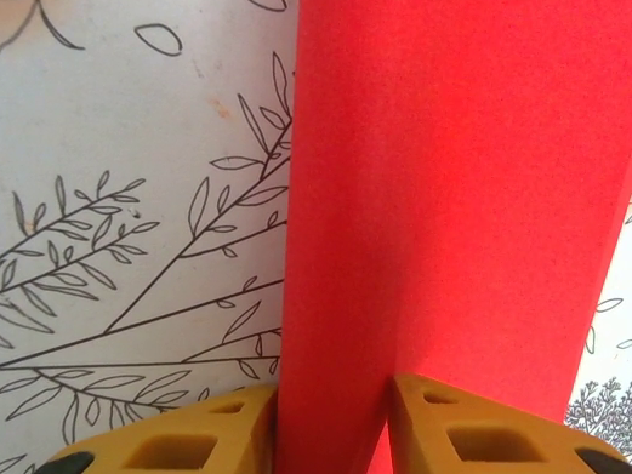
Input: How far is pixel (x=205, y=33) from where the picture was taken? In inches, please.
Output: Approximately 2.6 inches.
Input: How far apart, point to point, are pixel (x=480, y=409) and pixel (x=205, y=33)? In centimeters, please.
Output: About 7.0 centimeters.
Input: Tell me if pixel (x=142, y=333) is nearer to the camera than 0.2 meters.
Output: yep
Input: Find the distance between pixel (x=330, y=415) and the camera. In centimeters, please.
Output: Somewhere near 8.4 centimeters.
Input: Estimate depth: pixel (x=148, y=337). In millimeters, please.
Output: Roughly 78 millimeters.
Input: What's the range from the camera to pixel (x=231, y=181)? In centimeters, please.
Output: The camera is 7.4 centimeters from pixel (x=231, y=181).
